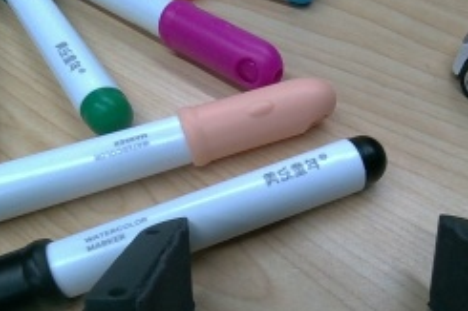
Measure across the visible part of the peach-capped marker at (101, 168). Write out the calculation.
Physical size: about 1.4 cm
Endpoints: (93, 137), (107, 187)
Size in pixels = sqrt((107 - 93)^2 + (187 - 137)^2) = 52 px
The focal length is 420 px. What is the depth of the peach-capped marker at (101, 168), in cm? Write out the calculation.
Distance from the camera = focal length * physical size / size in pixels = 420 * 1.4 / 52 = 11.3 cm
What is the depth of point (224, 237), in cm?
10.8
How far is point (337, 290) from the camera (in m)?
0.107
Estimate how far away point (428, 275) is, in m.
0.109
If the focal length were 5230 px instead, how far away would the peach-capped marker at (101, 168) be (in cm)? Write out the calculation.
Distance from the camera = focal length * physical size / size in pixels = 5230 * 1.4 / 52 = 140.8 cm
